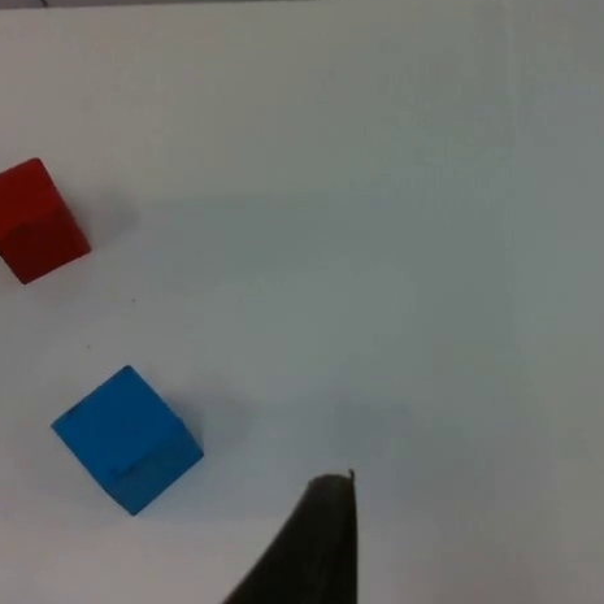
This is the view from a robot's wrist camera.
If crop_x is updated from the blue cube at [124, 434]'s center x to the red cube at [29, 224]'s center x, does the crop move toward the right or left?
left
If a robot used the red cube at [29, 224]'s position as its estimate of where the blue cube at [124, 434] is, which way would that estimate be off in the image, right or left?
left
